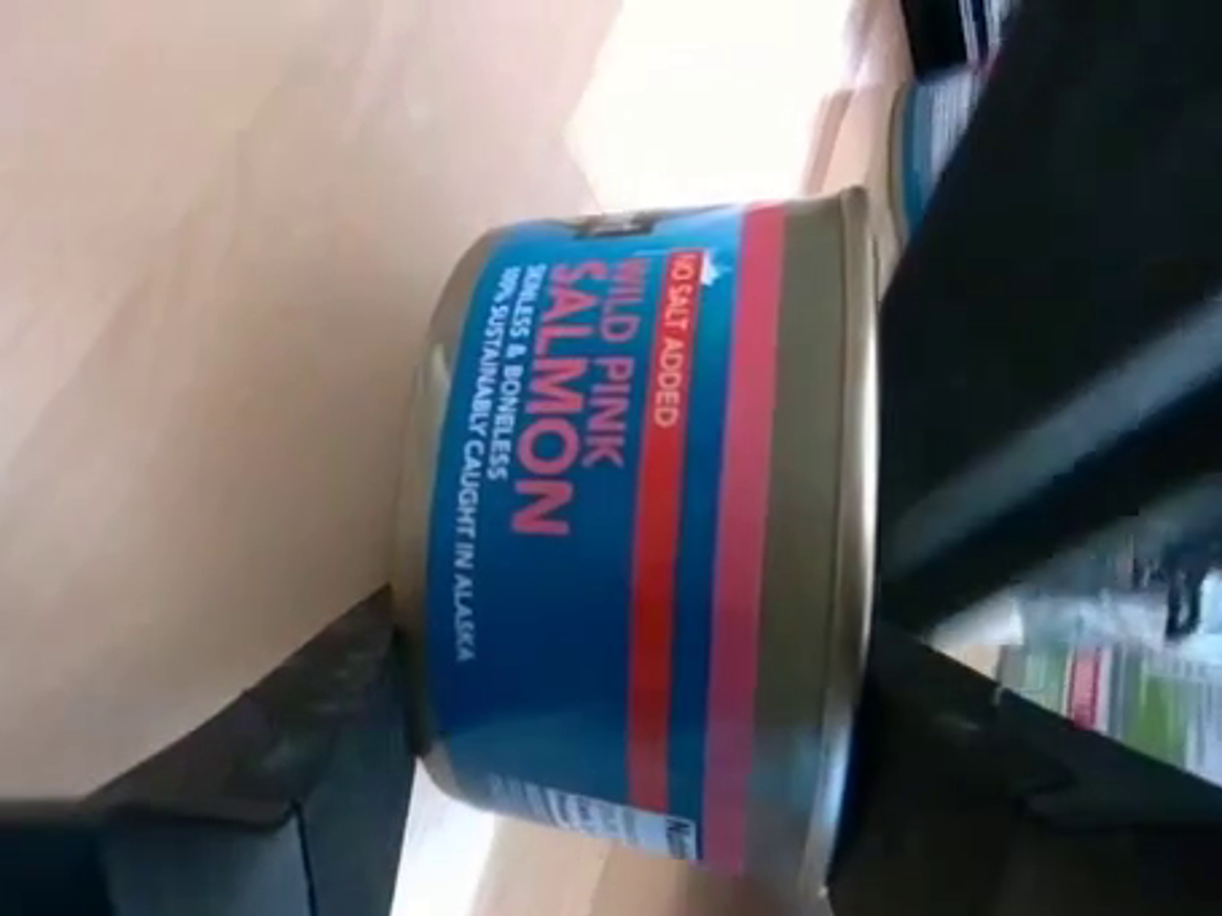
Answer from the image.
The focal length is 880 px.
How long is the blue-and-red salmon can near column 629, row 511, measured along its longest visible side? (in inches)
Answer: around 2.5 inches
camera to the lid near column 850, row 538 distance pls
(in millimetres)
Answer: 72 millimetres, roughly.
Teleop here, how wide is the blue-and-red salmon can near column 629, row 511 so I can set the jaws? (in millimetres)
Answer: 42 millimetres, roughly.
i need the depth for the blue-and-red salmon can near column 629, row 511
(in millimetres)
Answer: Roughly 77 millimetres.
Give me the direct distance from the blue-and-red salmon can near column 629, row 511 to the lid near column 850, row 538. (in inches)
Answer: It's about 0.7 inches.
